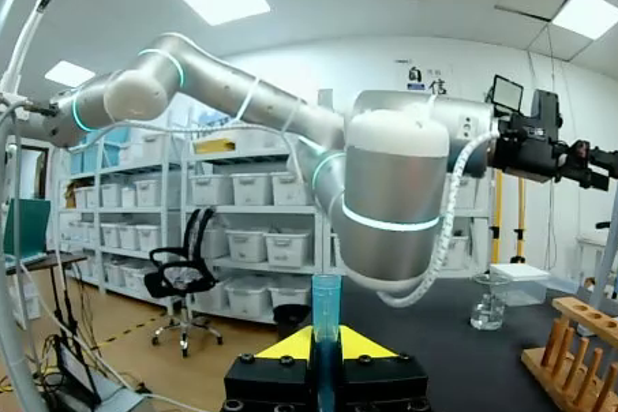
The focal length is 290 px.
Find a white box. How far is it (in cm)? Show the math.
Position in the image: (289, 246)
Edges: (266, 251), (308, 248)
Size in the image = √((308 − 266)² + (251 − 248)²) = 42 px
Physical size ≈ 30.0 cm
Distance = focal length × physical size ÷ size in the image = 290 × 30.0 ÷ 42 = 207.1 cm
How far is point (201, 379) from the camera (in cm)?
133.4
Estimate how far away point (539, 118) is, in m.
0.247
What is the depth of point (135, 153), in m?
2.290
